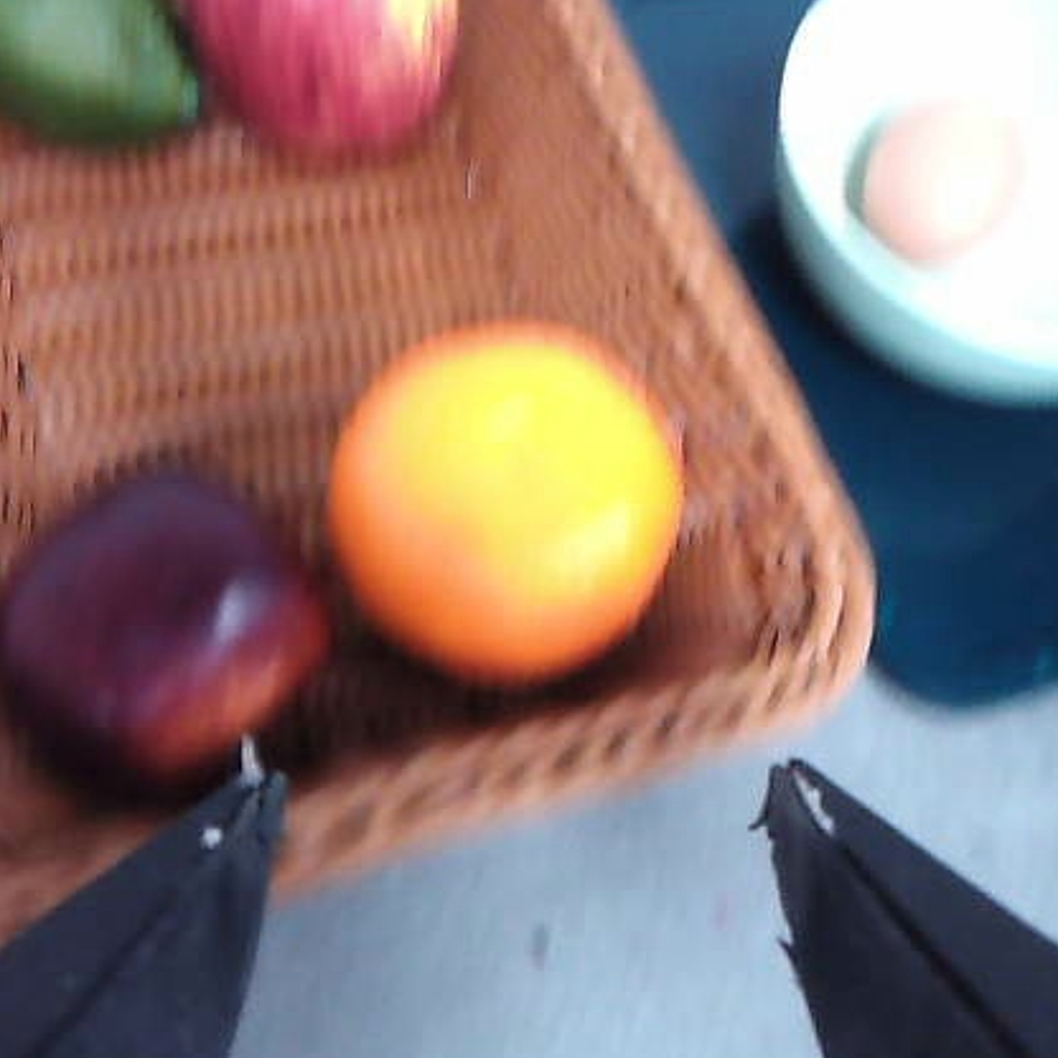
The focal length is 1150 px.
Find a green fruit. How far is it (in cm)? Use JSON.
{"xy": [21, 8], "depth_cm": 28.2}
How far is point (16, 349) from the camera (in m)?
0.295
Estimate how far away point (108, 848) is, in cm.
21.0
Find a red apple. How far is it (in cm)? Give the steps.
Position in the image: (326, 13)
Endpoints: (194, 33), (456, 33)
Span in the image = 456 - 194 = 262 px
Real span: about 6.6 cm
Depth = focal length * real span / span in the image = 1150 * 6.6 / 262 = 29.0 cm
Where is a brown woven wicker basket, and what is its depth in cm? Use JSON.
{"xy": [31, 321], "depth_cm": 29.9}
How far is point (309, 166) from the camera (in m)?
0.333
